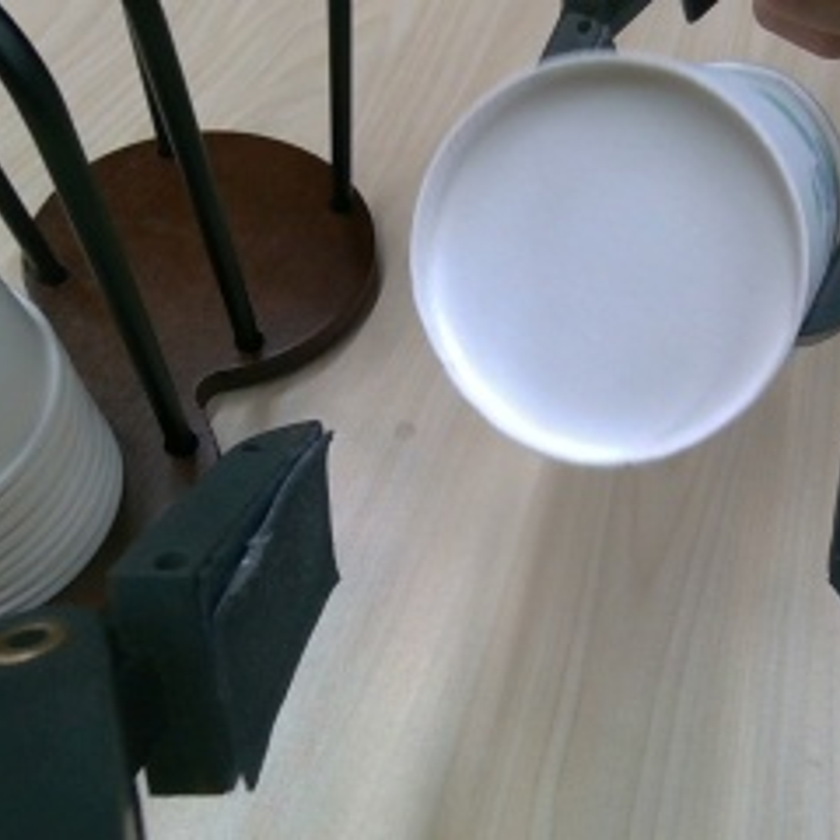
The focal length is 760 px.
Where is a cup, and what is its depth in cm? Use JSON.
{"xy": [638, 194], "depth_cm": 9.6}
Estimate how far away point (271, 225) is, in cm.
24.9
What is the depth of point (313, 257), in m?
0.244
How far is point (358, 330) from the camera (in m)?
0.244
